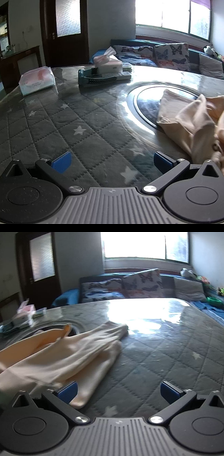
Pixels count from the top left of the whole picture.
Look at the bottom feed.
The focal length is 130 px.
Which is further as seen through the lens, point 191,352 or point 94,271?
point 94,271

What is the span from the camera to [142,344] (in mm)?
274

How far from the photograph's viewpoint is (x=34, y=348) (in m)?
0.264

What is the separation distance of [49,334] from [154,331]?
10.57 inches

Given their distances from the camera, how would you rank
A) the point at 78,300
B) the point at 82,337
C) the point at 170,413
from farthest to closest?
the point at 78,300, the point at 82,337, the point at 170,413

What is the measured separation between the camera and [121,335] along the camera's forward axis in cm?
30.1

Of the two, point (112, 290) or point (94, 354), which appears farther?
point (112, 290)

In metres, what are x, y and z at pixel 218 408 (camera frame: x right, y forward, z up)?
(0.062, 0.048, -0.037)

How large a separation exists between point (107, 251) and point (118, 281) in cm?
118.1

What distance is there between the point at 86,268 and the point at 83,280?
0.756 feet

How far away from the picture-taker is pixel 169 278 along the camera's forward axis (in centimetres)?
182.0

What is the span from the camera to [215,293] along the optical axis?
1.588 meters

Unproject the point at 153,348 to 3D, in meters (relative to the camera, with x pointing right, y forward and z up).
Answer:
(0.087, 0.261, -0.008)

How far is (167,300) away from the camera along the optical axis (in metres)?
0.564

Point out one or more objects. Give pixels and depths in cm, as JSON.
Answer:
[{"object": "garment", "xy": [58, 359], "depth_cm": 22.9}]

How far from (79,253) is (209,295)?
2433 mm

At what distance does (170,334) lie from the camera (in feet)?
0.982

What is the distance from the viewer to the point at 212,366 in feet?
0.639
